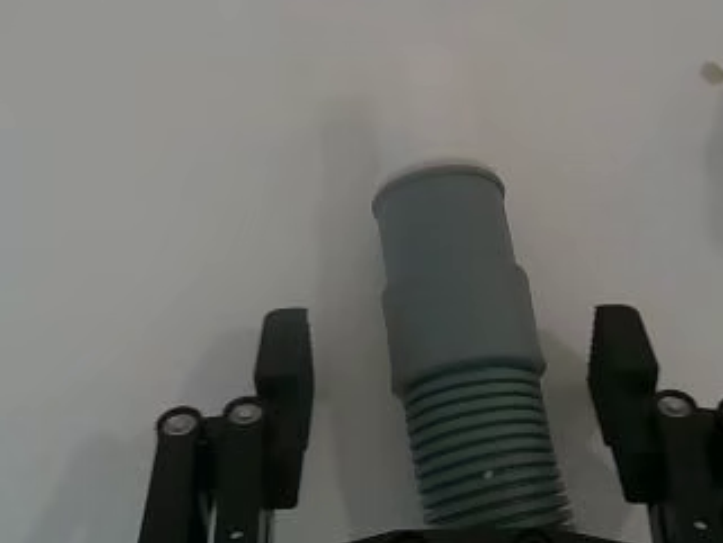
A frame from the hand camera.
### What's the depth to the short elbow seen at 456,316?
15.5cm.

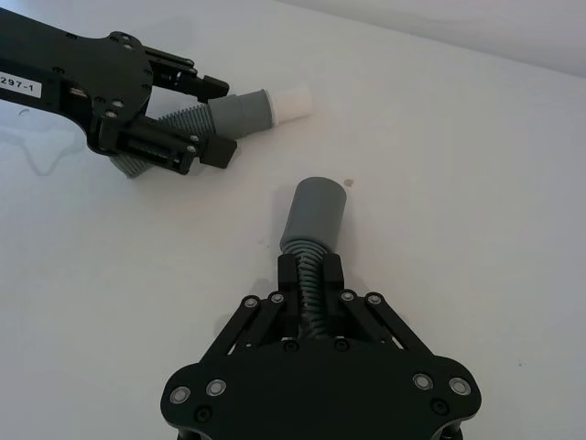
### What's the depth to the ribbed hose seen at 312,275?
16.6cm.

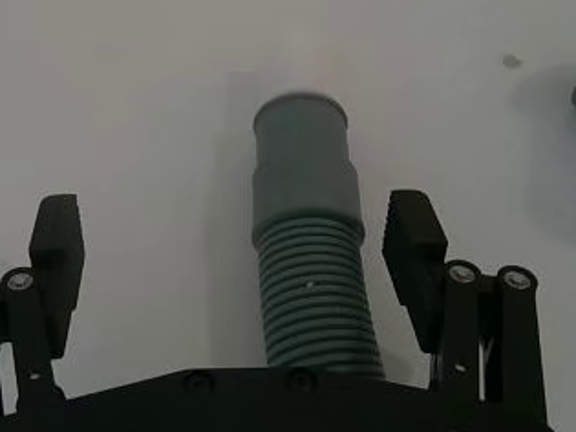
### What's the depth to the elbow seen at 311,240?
16.3cm.

